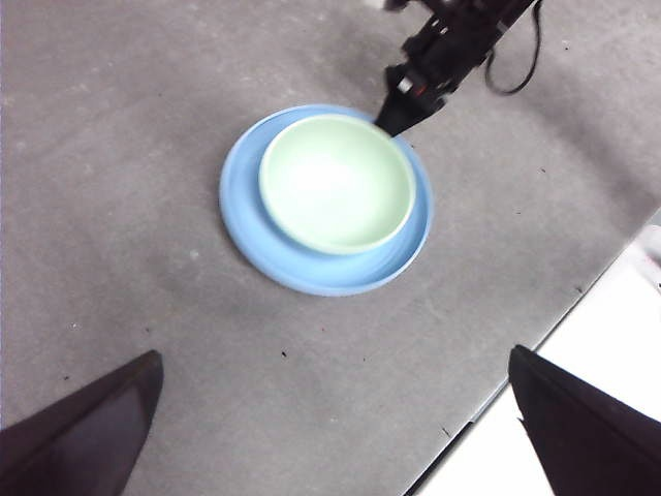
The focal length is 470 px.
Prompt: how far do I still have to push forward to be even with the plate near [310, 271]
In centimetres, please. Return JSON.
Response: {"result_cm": 29.9}

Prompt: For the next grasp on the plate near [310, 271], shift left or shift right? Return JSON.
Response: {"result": "left"}

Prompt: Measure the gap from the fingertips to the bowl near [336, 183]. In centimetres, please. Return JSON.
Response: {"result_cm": 37.8}

